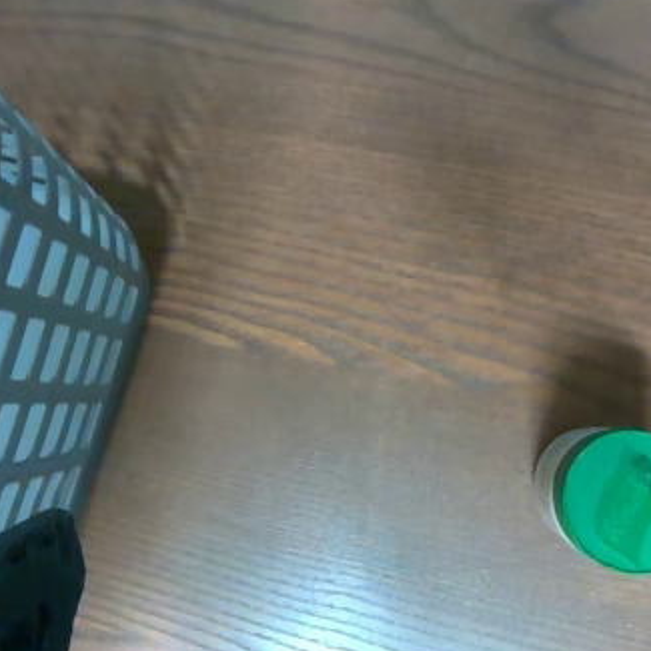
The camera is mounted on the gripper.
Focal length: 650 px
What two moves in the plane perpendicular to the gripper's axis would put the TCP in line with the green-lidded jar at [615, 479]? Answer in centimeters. 10.8 centimeters right and 12.8 centimeters down
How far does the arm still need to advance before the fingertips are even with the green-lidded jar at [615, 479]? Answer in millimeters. ~169 millimeters
